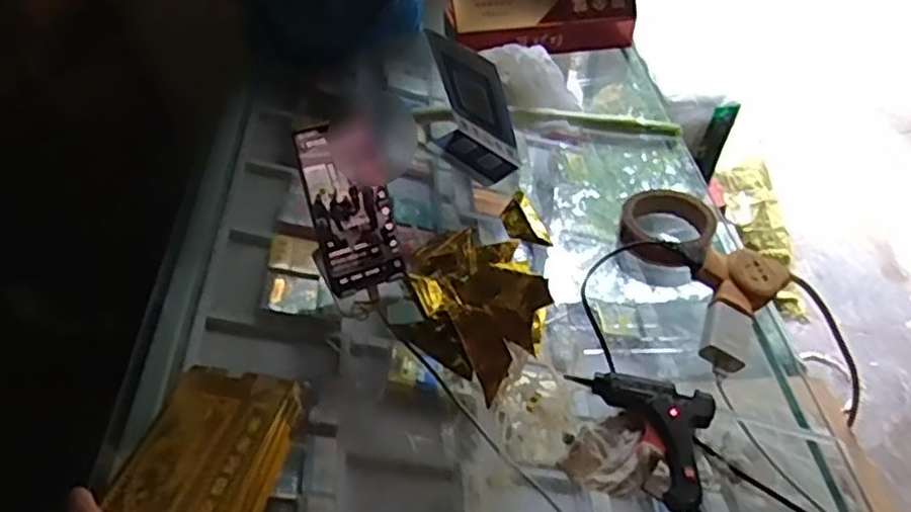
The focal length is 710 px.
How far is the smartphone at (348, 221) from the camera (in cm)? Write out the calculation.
Edges: (326, 124), (363, 290)
Real size across the line of sight ~ 15.8 cm
Size in the image = sqrt((363 - 326)**2 + (290 - 124)**2) = 170 px
Distance from the camera = focal length * real size / size in the image = 710 * 15.8 / 170 = 66.0 cm
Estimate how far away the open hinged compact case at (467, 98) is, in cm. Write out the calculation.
Edges: (449, 38), (483, 183)
Real size across the line of sight ~ 18.1 cm
Size in the image = sqrt((483 - 449)**2 + (183 - 38)**2) = 149 px
Distance from the camera = focal length * real size / size in the image = 710 * 18.1 / 149 = 86.2 cm
